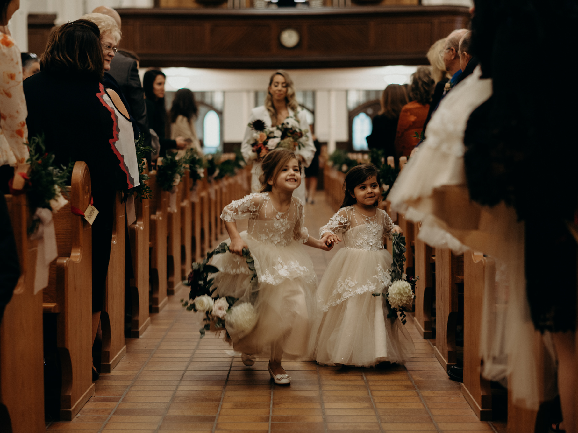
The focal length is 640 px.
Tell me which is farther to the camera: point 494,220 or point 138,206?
point 138,206

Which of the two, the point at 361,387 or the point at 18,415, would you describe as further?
the point at 361,387

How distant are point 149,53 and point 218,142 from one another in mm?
6927

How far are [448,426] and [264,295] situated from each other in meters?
1.13

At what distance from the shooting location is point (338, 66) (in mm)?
17219

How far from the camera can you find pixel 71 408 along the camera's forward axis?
2.99 meters

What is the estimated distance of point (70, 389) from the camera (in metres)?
3.00

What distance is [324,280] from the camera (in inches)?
157

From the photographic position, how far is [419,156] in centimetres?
210

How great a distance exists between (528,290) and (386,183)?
2.92 meters

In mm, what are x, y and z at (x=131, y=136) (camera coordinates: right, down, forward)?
(-892, -451, 3613)

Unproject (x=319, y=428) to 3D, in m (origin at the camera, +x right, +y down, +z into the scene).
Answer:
(0.14, 0.96, 2.88)

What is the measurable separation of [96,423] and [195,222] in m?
4.35

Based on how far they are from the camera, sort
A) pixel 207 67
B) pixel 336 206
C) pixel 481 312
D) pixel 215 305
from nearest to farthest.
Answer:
pixel 481 312, pixel 215 305, pixel 336 206, pixel 207 67

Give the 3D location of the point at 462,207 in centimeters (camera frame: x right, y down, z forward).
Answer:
(59, -3, 217)

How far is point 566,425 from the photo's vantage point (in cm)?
215

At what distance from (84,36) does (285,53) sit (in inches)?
559

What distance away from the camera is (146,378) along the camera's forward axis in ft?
11.7

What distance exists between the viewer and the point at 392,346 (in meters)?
3.79

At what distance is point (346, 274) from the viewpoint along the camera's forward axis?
3.90 m

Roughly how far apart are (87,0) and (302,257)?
47.1 feet

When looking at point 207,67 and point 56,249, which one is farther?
point 207,67

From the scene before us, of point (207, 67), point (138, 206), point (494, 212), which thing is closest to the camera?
point (494, 212)
